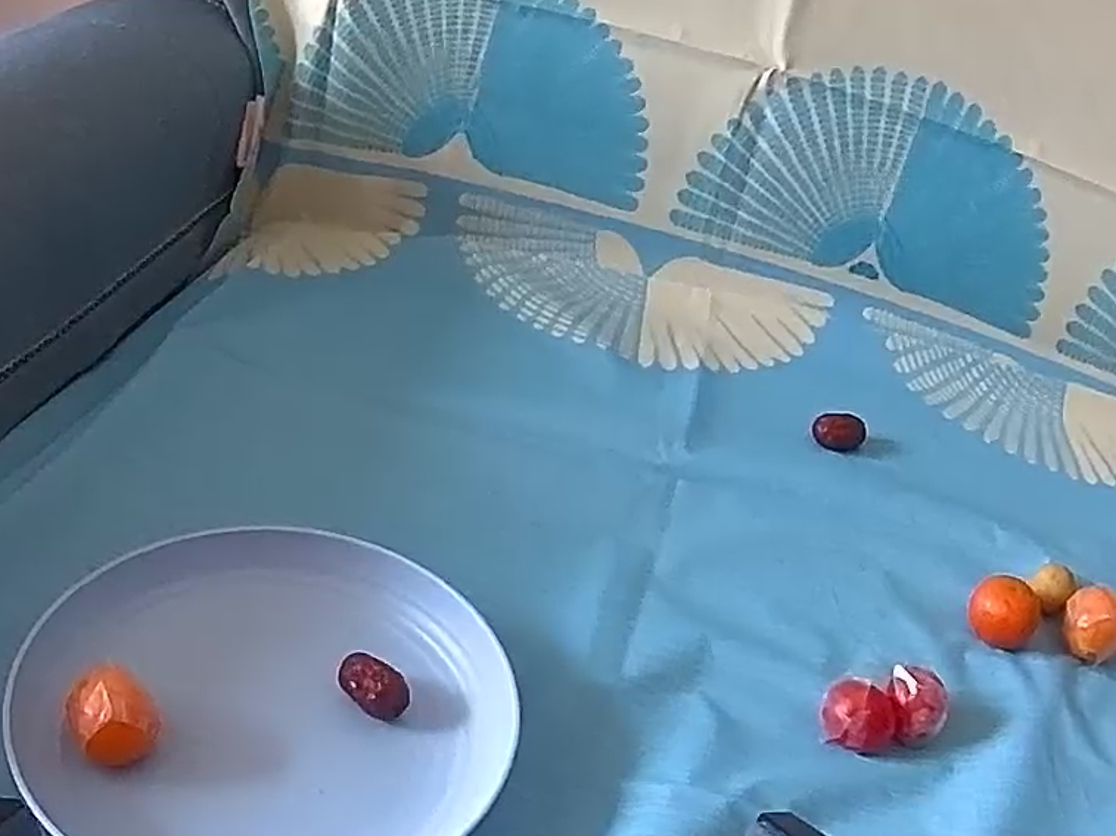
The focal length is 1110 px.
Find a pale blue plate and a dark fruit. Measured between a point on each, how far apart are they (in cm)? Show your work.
Pale blue plate: pixel (274, 796), depth: about 40.5 cm
Dark fruit: pixel (373, 684), depth: about 43.1 cm
Gap in the image plane: about 5.4 cm
Depth gap = 43.1 - 40.5 = 2.6 cm
Total distance = sqrt(gap in the image plane^2 + depth gap^2) = sqrt(5.4^2 + 2.6^2) = 6.0 cm
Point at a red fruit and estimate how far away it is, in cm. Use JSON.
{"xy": [857, 711], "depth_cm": 43.1}
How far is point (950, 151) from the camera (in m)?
0.651
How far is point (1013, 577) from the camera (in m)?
0.490
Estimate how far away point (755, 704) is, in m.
0.458
